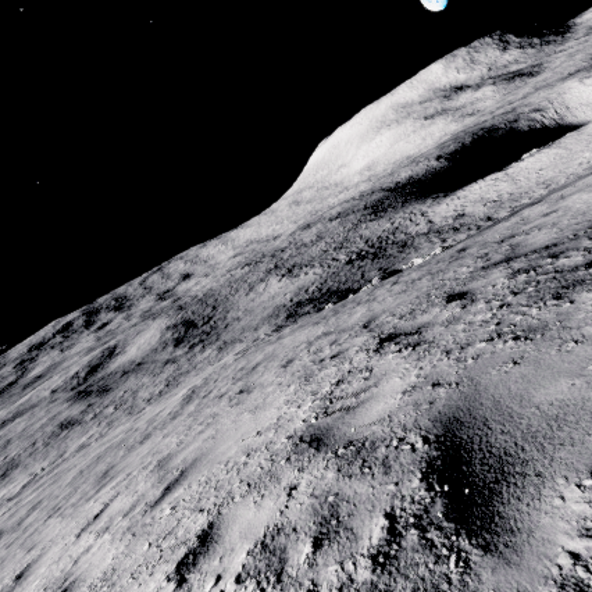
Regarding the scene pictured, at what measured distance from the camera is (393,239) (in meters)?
55.5

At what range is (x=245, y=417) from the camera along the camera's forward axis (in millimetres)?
6441

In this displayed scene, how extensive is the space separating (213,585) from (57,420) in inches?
2239

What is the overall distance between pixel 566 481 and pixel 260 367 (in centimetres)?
916

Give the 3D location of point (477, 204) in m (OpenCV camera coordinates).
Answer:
(20.44, -10.14, 48.83)

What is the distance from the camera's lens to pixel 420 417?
109 inches

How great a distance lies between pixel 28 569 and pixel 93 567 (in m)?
2.85

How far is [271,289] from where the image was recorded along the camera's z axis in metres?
66.8

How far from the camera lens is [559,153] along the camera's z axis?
45454 millimetres

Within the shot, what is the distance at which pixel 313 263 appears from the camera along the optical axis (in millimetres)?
69179

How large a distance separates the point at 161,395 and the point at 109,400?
16.8 metres

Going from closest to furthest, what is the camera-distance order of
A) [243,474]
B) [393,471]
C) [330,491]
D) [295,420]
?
[393,471]
[330,491]
[243,474]
[295,420]

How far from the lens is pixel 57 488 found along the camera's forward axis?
1314cm

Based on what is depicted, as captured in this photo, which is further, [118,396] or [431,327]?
[118,396]

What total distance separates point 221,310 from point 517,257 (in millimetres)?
66766

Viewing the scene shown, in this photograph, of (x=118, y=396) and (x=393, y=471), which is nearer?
(x=393, y=471)

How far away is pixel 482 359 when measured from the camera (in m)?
3.10

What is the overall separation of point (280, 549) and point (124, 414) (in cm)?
3624

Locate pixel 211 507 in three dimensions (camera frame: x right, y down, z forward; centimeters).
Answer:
(-67, 172, 362)

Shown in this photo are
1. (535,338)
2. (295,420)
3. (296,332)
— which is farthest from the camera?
(296,332)

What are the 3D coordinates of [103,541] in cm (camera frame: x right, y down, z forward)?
(-208, 268, 495)

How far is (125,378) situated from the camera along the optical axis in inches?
2203

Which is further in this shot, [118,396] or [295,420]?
[118,396]
